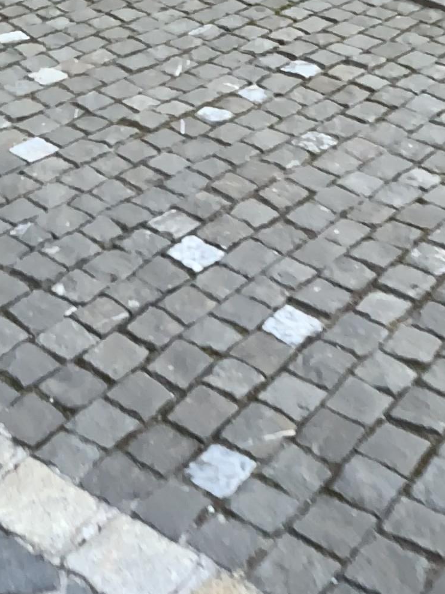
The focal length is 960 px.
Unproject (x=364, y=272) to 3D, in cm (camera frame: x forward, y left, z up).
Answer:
(216, -31, 5)

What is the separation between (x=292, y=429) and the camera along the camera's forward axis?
178 cm

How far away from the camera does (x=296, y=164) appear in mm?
2540

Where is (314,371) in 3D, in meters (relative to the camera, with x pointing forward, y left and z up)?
(1.90, -0.18, -0.15)

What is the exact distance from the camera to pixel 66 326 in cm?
201

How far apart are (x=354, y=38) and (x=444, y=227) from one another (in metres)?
1.11

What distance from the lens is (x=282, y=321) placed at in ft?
6.64

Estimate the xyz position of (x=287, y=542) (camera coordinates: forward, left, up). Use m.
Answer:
(1.58, -0.11, -0.40)

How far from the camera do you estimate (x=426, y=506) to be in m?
1.64

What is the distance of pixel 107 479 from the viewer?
1.69 m

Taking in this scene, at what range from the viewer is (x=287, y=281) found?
7.01ft

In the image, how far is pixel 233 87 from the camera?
2902 mm

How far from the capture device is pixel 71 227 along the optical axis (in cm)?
230
